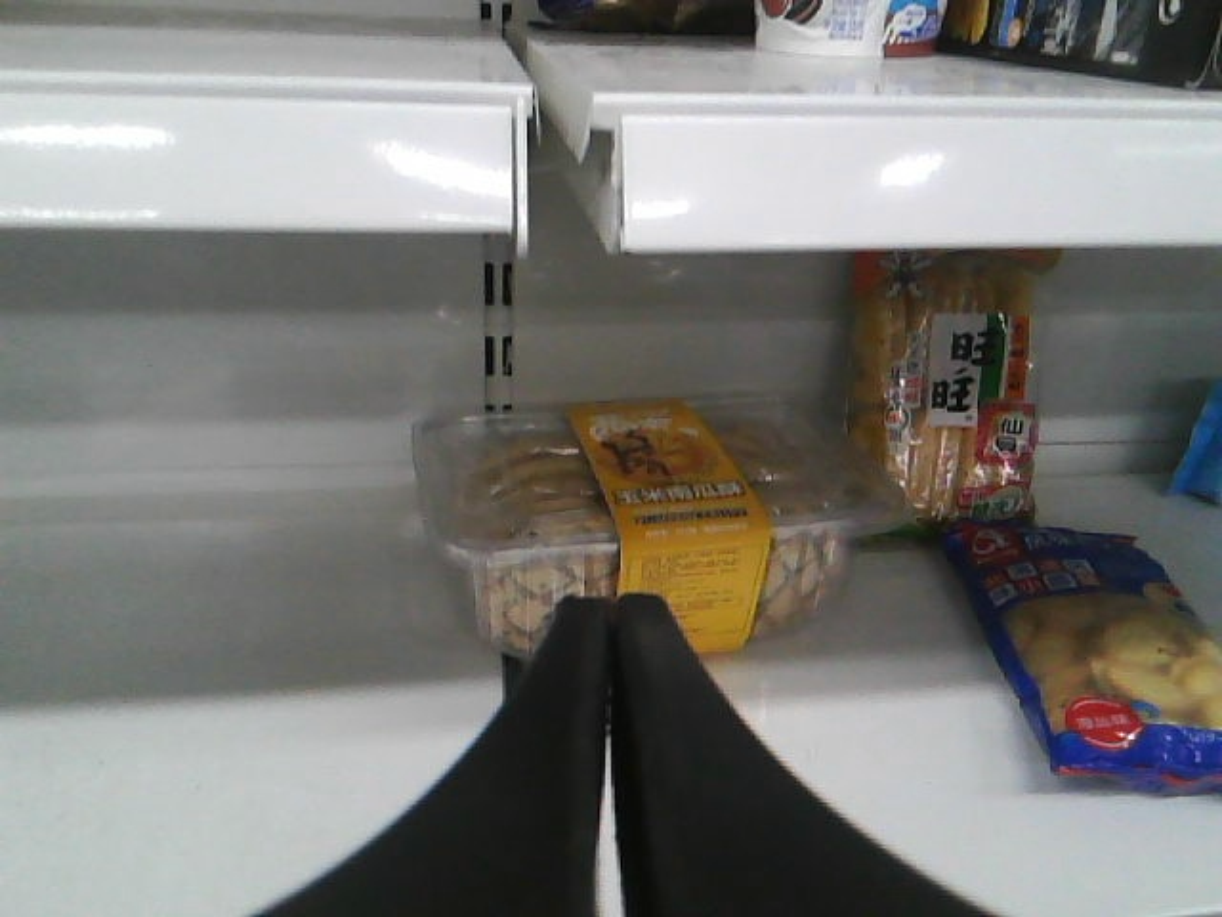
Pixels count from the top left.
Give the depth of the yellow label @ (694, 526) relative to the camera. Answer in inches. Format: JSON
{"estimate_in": 17.2}

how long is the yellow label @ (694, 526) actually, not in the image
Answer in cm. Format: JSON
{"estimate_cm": 14.4}

